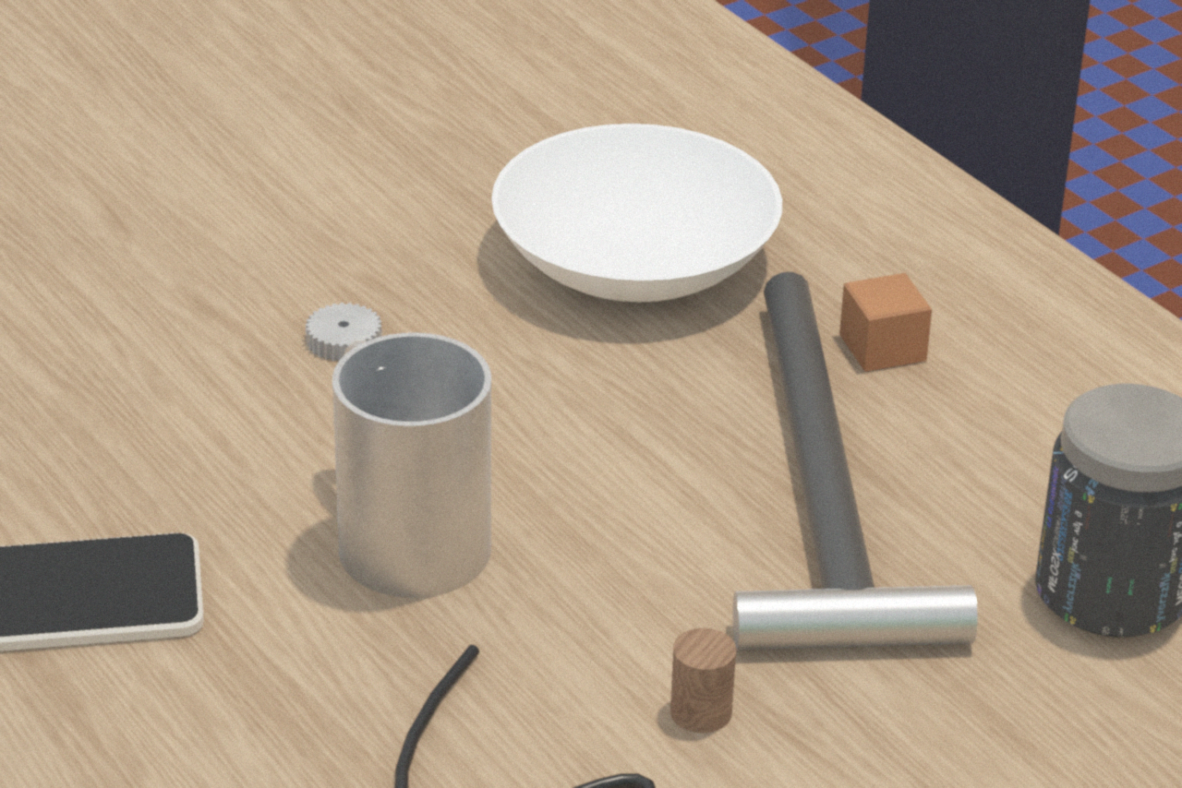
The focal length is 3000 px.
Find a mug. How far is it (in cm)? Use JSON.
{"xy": [413, 469], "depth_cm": 136.6}
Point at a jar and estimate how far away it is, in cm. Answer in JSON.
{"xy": [1115, 513], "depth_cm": 135.0}
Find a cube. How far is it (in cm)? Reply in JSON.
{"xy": [885, 322], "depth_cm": 154.9}
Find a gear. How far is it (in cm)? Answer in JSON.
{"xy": [340, 328], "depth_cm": 157.0}
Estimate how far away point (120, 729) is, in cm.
133.4
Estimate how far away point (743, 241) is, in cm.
163.4
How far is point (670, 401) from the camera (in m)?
1.541
